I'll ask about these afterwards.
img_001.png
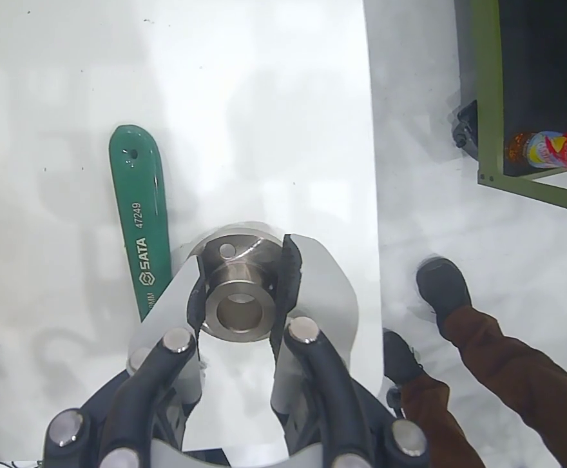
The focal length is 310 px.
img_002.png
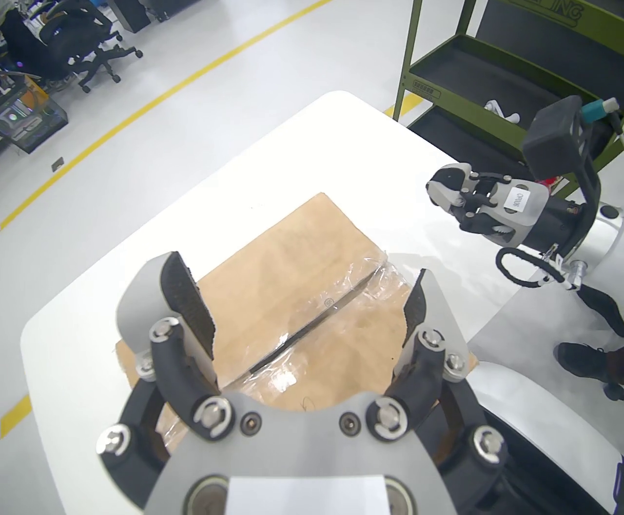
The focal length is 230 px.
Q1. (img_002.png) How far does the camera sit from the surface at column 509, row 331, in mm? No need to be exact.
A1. 861

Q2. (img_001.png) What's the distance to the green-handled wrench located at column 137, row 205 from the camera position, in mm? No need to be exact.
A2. 131

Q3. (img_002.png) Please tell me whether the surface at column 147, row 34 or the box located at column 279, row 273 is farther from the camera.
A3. surface at column 147, row 34

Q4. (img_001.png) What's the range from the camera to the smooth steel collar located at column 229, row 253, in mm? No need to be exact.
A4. 123

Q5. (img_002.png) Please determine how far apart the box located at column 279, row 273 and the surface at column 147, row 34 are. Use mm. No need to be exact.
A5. 3541

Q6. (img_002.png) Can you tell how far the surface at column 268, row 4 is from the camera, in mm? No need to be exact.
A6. 2114

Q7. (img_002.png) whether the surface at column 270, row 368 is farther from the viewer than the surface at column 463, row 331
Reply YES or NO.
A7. NO

